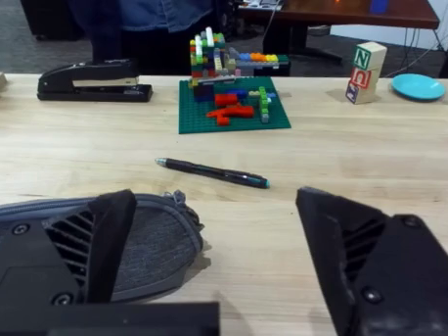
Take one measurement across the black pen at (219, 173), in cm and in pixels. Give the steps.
Real span ≈ 14.4 cm
Opposite edges: (155, 161), (269, 183)
Span in pixels = √((269 − 155)² + (183 − 161)²) = 116 px
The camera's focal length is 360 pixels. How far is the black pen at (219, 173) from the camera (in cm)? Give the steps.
Depth = focal length × real span ÷ span in pixels = 360 × 14.4 ÷ 116 = 44.7 cm
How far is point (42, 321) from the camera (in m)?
0.10
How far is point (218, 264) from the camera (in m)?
0.34
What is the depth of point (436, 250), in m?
0.12
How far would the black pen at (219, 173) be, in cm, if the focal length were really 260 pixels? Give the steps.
Depth = focal length × real span ÷ span in pixels = 260 × 14.4 ÷ 116 = 32.3 cm
